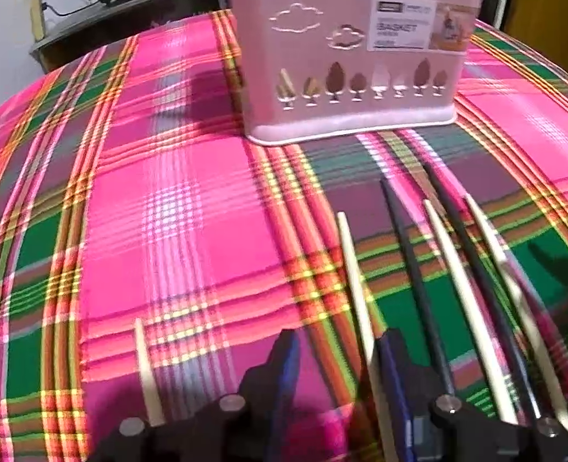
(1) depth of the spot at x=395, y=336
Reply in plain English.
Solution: That's 10.4 cm.
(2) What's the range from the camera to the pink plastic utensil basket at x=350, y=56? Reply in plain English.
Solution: Estimated at 16.6 cm.
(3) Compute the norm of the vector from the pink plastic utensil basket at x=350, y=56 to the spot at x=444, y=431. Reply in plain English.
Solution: The distance is about 17.7 cm.
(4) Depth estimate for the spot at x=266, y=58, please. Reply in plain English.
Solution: About 16.2 cm from the camera.
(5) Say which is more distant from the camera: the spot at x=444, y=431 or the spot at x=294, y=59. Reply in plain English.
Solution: That's the spot at x=294, y=59.
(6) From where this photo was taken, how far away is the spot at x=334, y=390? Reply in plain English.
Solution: Depth: 11.3 cm.
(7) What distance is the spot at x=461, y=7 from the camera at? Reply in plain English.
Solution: I'd say 14.1 cm.
